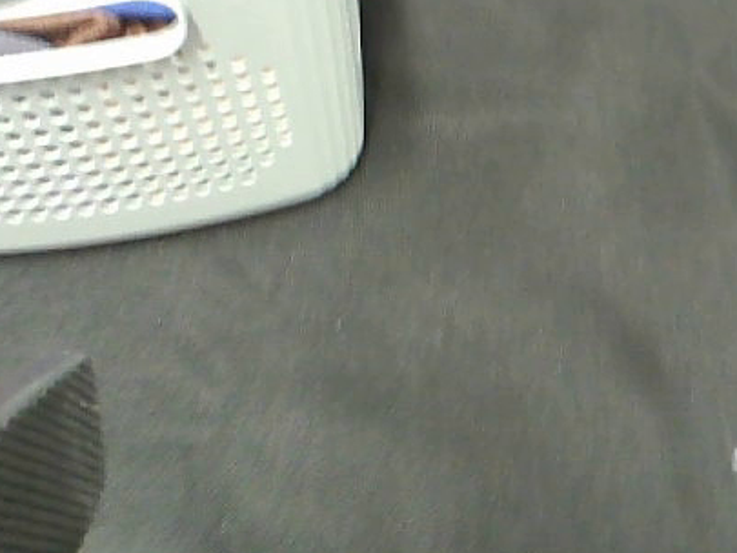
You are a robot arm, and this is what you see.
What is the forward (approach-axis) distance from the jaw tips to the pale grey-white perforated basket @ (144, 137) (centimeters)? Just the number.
25.5
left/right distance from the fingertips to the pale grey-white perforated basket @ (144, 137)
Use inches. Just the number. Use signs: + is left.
5.1
